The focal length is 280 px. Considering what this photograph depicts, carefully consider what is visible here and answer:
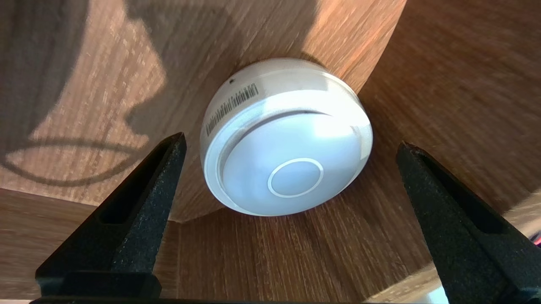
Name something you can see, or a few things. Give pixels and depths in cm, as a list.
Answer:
- white puck (291, 169): 12.1 cm

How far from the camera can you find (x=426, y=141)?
0.125 meters

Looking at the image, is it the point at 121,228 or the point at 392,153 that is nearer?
the point at 121,228

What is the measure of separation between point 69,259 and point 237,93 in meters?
0.080

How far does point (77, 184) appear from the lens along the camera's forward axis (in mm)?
183

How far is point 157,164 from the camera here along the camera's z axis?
0.103m

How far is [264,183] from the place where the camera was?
0.124 m

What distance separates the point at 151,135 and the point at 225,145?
0.250 ft

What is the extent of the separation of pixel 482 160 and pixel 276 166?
0.079 metres

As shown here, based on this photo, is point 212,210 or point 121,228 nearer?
point 121,228

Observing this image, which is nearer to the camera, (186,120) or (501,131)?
(501,131)

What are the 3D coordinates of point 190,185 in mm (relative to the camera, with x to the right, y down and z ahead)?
(-57, 21, 201)

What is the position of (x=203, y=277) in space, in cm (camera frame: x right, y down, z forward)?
(-4.6, 8.6, 19.4)

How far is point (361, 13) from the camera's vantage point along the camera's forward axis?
0.465 feet

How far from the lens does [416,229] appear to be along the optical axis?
0.398ft

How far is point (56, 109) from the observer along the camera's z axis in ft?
0.481

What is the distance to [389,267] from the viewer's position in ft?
0.409
